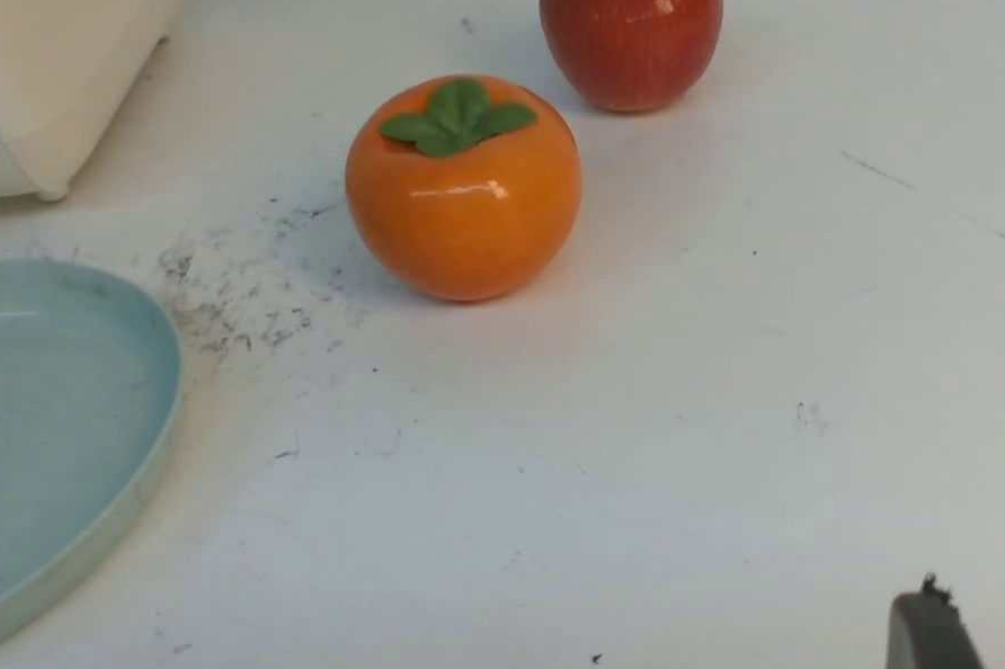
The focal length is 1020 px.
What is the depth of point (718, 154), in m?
0.443
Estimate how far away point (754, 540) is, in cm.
28.5
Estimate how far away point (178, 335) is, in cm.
34.7
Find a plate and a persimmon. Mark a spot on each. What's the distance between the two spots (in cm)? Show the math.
Plate: pixel (37, 346), depth ≈ 36.5 cm
Persimmon: pixel (463, 162), depth ≈ 33.5 cm
Difference in the image plane ≈ 16.7 cm
Depth difference = 36.5 - 33.5 = 3.0 cm
Straight-line distance = √(difference in the image plane² + depth difference²) = √(16.7² + 3.0²) = 17.0 cm
